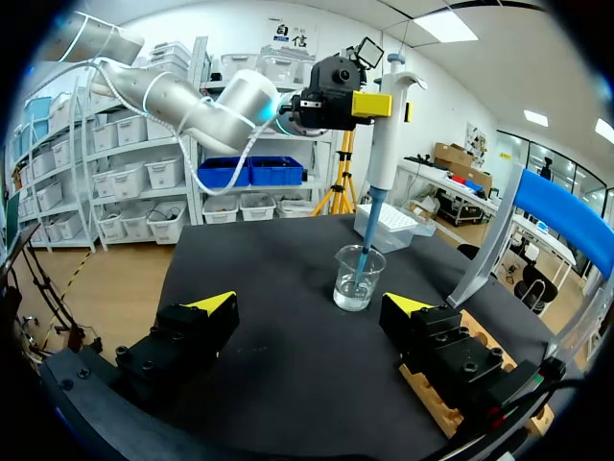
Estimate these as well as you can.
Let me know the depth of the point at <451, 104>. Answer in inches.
Depth: 97.3 inches.
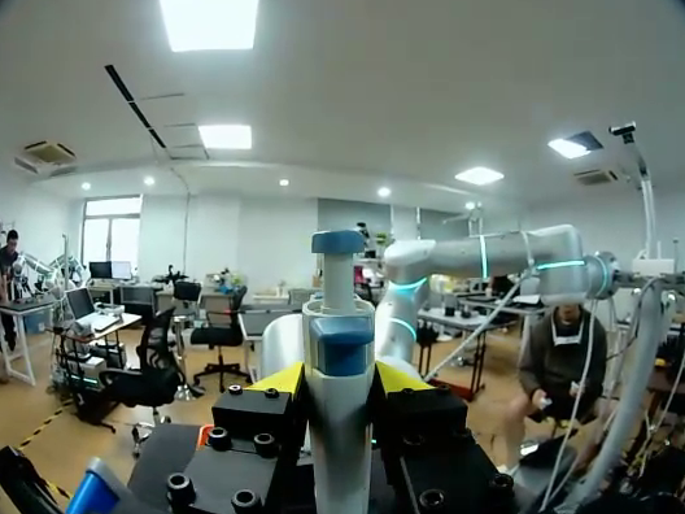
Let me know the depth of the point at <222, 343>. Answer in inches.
Depth: 88.9 inches.
